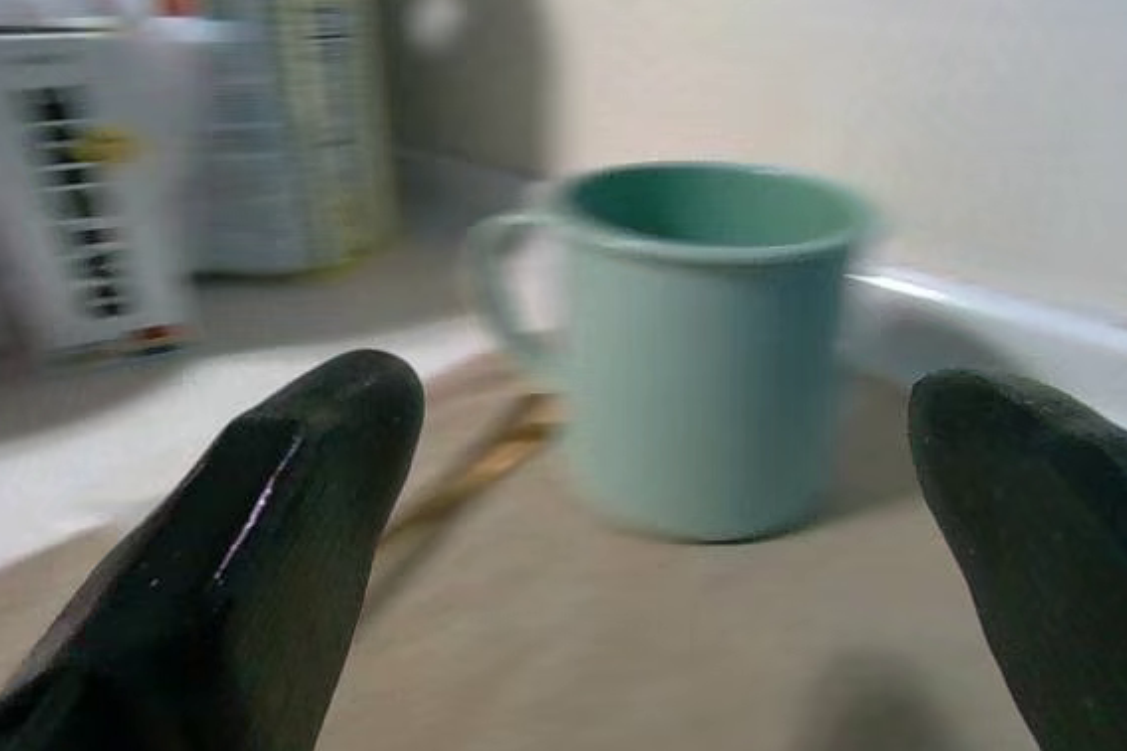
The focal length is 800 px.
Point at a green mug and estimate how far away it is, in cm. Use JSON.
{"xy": [694, 366], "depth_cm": 19.5}
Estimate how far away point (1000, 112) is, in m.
0.27
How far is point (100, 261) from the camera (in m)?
0.27
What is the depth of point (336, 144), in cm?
36.1
